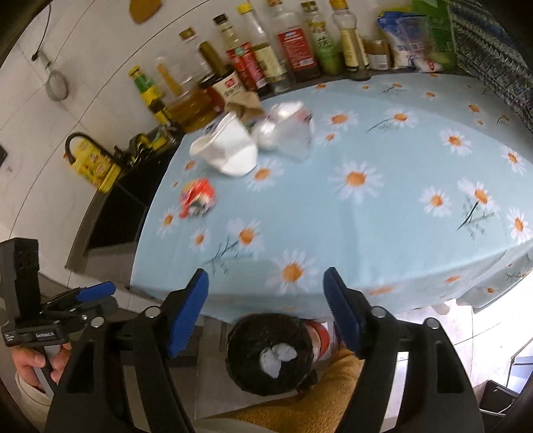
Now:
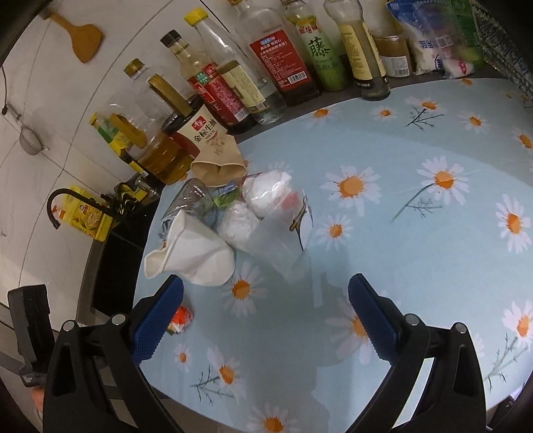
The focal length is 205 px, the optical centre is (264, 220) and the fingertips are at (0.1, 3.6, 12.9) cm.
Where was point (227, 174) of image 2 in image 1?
[249, 117]
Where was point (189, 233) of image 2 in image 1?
[235, 123]
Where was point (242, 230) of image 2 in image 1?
[271, 128]
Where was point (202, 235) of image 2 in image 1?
[242, 128]
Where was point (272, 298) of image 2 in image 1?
[288, 174]
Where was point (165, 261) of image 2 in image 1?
[210, 142]
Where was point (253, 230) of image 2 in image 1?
[279, 127]
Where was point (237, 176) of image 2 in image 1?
[257, 117]
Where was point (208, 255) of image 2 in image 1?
[242, 147]
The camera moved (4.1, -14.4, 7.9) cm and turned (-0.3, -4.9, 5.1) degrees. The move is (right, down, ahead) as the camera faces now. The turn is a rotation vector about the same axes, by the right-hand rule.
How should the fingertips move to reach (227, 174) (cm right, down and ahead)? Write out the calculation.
Match in image 1: (249, 117)
Lens distortion: too large to triangulate
Depth ≈ 30.0 cm
Right of the camera ≈ -5.5 cm
Down from the camera ≈ -7.0 cm
Offset = (right, down, depth) - fingertips = (-5.5, -7.0, 30.0) - (0.1, 3.6, 12.9) = (-5.6, -10.6, 17.1) cm
Between the fingers? no
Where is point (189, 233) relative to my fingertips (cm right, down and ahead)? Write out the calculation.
Match in image 1: (235, 123)
Lens distortion: too large to triangulate
Depth ≈ 17.9 cm
Right of the camera ≈ -6.9 cm
Down from the camera ≈ 1.2 cm
Offset = (right, down, depth) - fingertips = (-6.9, 1.2, 17.9) - (0.1, 3.6, 12.9) = (-7.0, -2.4, 5.0) cm
Between the fingers? no
